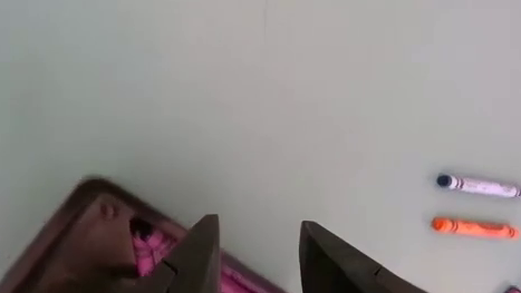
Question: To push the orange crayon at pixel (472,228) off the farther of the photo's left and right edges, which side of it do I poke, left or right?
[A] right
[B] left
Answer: A

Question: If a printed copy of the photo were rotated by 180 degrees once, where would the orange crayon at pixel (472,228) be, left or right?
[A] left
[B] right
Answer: A

